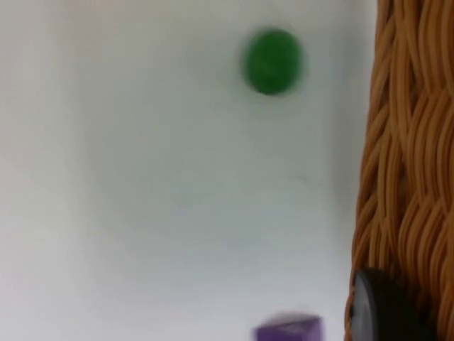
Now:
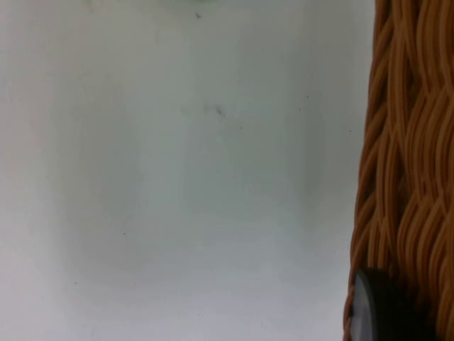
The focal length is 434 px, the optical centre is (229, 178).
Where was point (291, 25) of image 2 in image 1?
[357, 91]
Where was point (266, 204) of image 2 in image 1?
[350, 250]
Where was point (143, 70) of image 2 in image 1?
[236, 154]
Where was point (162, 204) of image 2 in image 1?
[261, 260]
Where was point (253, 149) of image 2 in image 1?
[334, 203]
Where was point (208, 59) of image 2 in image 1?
[287, 135]
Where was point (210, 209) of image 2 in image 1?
[302, 260]
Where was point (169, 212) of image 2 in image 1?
[268, 266]
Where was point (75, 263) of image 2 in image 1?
[200, 314]
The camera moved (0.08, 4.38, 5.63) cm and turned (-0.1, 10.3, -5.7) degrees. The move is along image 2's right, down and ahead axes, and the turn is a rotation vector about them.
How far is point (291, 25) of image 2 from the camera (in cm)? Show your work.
Same point in image 1: (357, 91)
Lens distortion: small
With the camera's turn undone = (357, 91) rotated by (0.1, -10.3, 5.7) degrees = (283, 102)
Parallax in y = 102 − 25 = 77 px
Pixels from centre = 102 − 178 = -76 px
Depth = (focal length × move down − pixels from centre × move ahead) ÷ parallax = (434 × 4.38 − (-76) × 5.63) ÷ 77 = (1900.92 − (-427.88)) ÷ 77 = 2328.8 ÷ 77 = 30.2 cm
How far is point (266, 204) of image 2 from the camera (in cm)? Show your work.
Same point in image 1: (350, 250)
Lens distortion: small
With the camera's turn undone = (350, 250) rotated by (0.1, -10.3, 5.7) degrees = (262, 254)
Parallax in y = 254 − 204 = 50 px
Pixels from centre = 254 − 178 = 76 px
Depth = (focal length × move down − pixels from centre × move ahead) ÷ parallax = (434 × 4.38 − 76 × 5.63) ÷ 50 = (1900.92 − 427.88) ÷ 50 = 1473.04 ÷ 50 = 29.5 cm
